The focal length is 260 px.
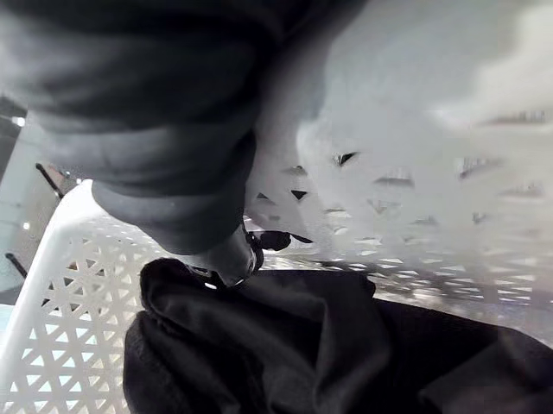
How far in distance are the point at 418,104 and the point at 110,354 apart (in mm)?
253

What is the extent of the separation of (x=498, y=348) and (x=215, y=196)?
143 mm

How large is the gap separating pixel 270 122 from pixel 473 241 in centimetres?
7.2

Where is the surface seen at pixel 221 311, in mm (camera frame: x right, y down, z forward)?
(-23, 48, 132)

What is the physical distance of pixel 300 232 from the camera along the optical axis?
0.108 meters

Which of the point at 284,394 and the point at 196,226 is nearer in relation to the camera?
the point at 196,226

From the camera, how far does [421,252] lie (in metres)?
0.096

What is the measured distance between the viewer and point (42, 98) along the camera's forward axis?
1.66 inches

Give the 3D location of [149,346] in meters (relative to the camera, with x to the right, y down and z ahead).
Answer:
(-0.066, 0.073, 0.148)

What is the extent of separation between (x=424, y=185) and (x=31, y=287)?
22.5 centimetres

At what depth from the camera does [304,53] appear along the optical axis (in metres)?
0.044

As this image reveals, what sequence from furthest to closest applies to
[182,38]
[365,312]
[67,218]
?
[67,218], [365,312], [182,38]

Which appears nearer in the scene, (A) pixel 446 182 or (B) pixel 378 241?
(A) pixel 446 182

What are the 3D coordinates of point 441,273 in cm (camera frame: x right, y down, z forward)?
(7.3, 2.5, 11.1)

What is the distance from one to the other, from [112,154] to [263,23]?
34 millimetres

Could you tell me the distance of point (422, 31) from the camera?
0.036 metres

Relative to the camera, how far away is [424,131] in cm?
5.0

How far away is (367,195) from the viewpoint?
72mm

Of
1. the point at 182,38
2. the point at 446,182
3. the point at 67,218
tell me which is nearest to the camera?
the point at 182,38

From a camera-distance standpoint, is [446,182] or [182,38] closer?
[182,38]

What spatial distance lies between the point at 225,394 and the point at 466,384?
11.1 cm

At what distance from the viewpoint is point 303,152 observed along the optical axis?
0.063 metres

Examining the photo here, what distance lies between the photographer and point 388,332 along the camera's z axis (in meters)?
0.117
